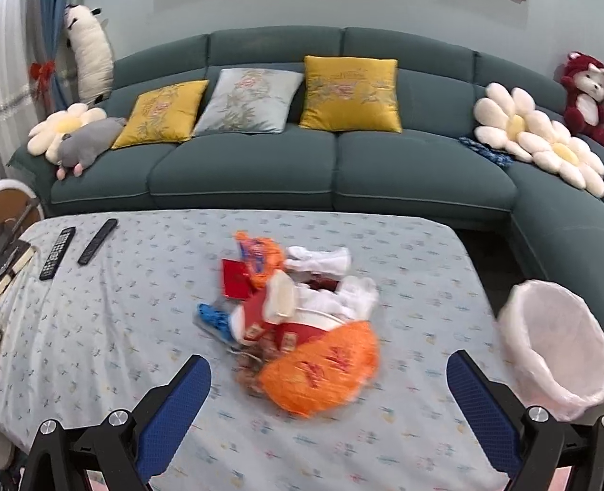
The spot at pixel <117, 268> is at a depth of 50.7 centimetres.
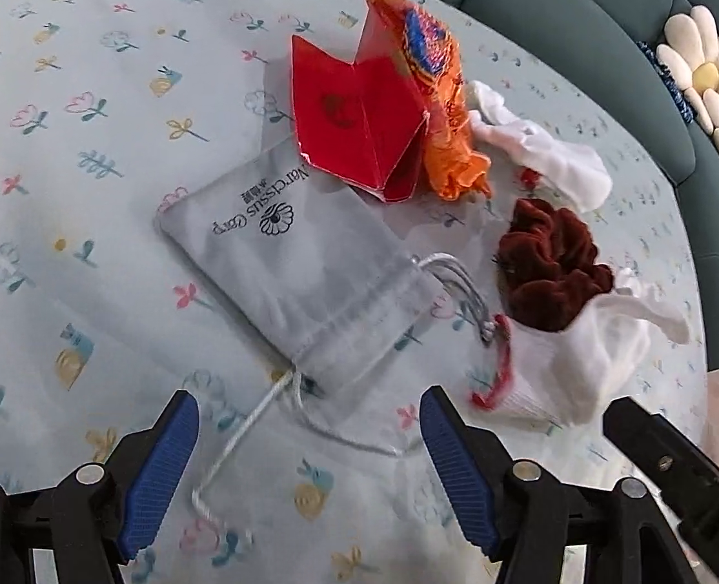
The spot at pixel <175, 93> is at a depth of 15.9 centimetres.
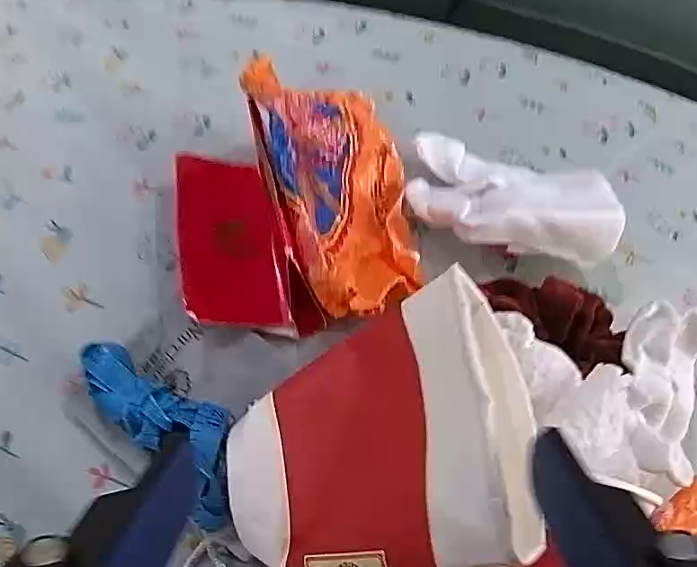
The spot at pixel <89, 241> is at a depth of 23.6 centimetres.
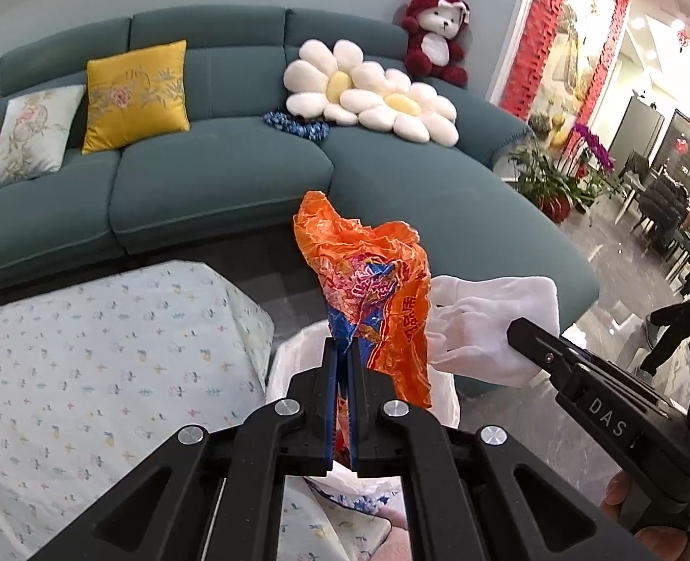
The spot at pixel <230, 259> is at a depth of 112.2 centimetres.
